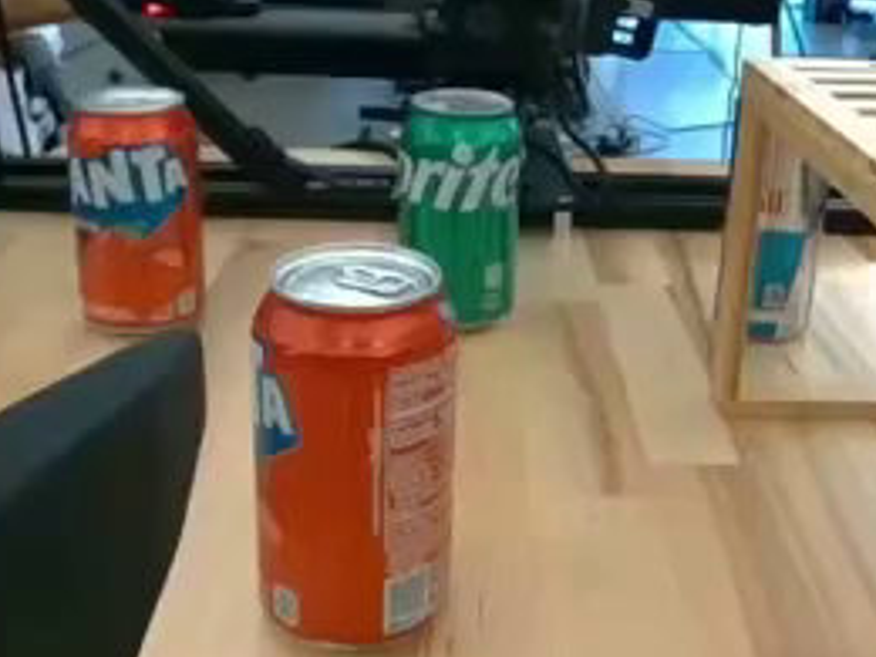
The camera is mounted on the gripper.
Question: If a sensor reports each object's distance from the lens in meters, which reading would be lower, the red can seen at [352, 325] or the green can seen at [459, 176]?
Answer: The red can

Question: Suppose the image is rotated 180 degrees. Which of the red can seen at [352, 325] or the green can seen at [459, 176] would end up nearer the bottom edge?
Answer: The green can

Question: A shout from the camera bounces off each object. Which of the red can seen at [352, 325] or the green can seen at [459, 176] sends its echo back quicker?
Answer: The red can

